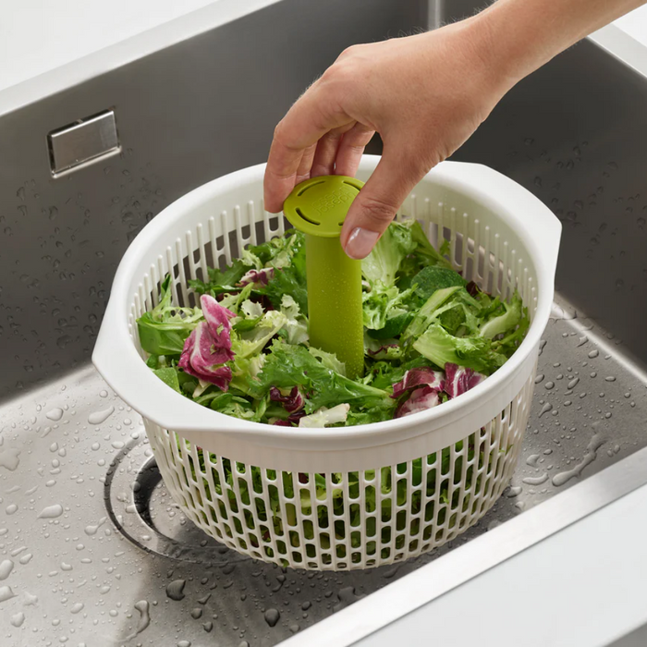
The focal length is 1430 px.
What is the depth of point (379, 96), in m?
0.679
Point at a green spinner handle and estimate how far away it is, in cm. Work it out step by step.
Location: (331, 268)
Opposite edges: (316, 177), (347, 375)
Apparent size = √((347 − 316)² + (375 − 177)²) = 200 px
Real size ≈ 10.5 cm
Distance = focal length × real size ÷ apparent size = 1430 × 10.5 ÷ 200 = 75.1 cm
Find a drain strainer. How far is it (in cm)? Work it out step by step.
Location: (155, 511)
Opposite edges: (111, 463), (213, 565)
Apparent size = √((213 − 111)² + (565 − 463)²) = 144 px
Real size ≈ 8.8 cm
Distance = focal length × real size ÷ apparent size = 1430 × 8.8 ÷ 144 = 87.4 cm
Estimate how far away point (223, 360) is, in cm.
75.7
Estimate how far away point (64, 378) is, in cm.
94.3
